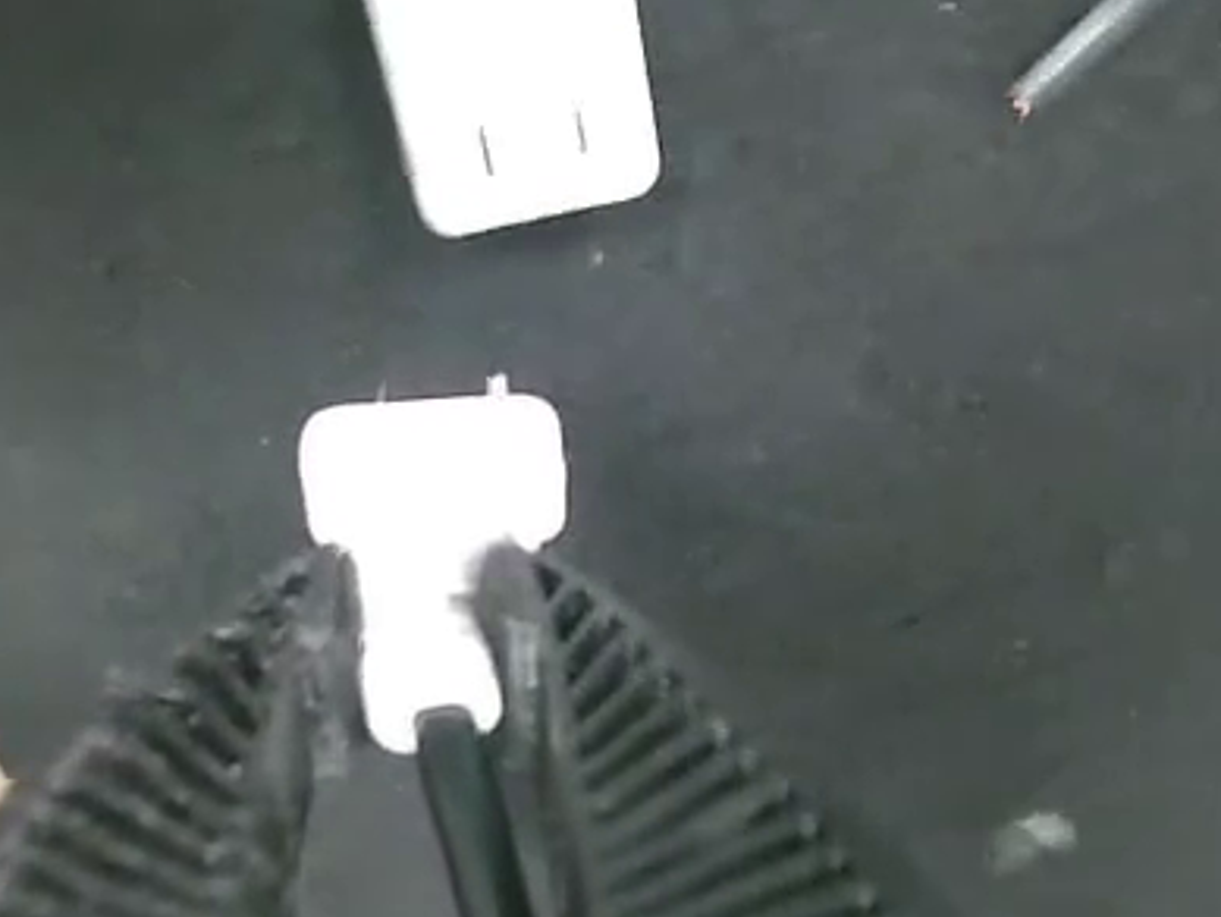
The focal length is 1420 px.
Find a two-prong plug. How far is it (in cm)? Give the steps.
Location: (434, 485)
Opposite edges: (427, 401), (450, 705)
Apparent size = √((450 - 427)² + (705 - 401)²) = 305 px
True size ≈ 3.0 cm
Distance from the camera = focal length · true size / apparent size = 1420 · 3.0 / 305 = 14.0 cm
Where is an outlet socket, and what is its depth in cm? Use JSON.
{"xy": [500, 26], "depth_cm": 16.8}
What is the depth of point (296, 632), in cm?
11.9
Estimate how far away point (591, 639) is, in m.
0.118
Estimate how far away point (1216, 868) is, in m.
0.249
